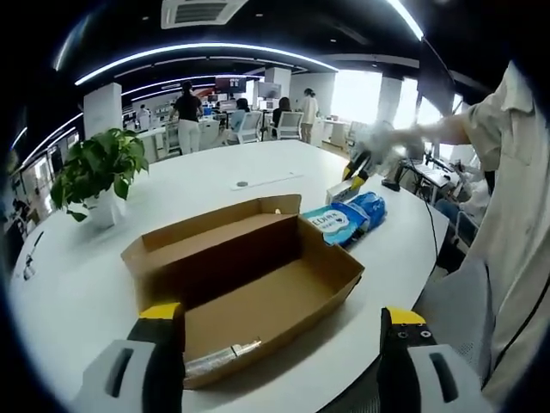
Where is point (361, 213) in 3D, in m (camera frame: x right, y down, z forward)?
(0.197, -0.026, 0.430)

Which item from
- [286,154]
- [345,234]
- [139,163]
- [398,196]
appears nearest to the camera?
[345,234]

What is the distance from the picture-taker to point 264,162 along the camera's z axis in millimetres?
800

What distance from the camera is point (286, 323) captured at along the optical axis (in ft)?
0.81

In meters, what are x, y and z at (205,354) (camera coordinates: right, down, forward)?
(-0.110, 0.184, 0.189)

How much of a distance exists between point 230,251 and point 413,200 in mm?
789

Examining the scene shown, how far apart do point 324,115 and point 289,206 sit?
5.53 metres

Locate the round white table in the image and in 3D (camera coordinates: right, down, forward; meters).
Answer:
(205, 185), at (-0.275, -0.137, 0.589)

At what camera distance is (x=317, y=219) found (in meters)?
0.41

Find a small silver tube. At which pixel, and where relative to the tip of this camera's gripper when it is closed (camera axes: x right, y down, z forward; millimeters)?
(220, 354), offset (-77, 113, 50)

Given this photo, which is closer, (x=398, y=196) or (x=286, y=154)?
(x=398, y=196)

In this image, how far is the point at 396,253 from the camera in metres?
0.39

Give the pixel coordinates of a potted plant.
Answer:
(94, 172)

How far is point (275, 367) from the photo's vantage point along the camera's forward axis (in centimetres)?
19.1

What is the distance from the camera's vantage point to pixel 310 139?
3524 mm

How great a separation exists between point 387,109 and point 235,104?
139.44 inches

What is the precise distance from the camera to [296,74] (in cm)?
469.9

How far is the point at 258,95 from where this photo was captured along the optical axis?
2.88 metres

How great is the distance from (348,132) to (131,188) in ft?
15.22

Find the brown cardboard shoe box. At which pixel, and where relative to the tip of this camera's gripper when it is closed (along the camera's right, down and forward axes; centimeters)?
(249, 280), offset (-5.8, 4.8, 18.2)

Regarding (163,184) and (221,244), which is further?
(163,184)
